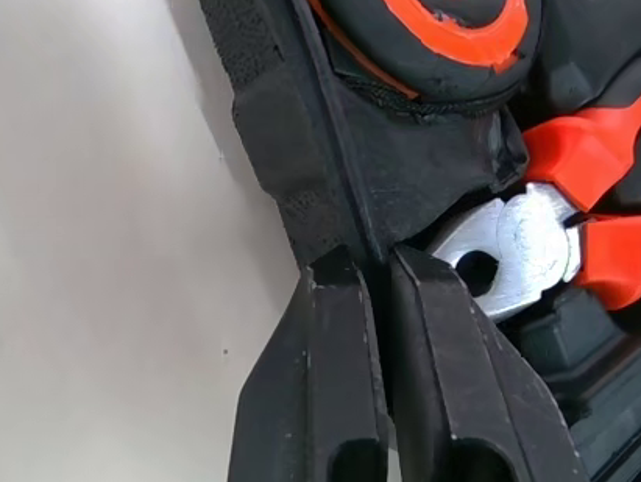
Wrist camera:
Input: Locate the pliers and estimate the distance from the camera (inches).
Output: (621, 258), 4.8in
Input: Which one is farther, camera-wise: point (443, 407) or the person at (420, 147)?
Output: Not in the image.
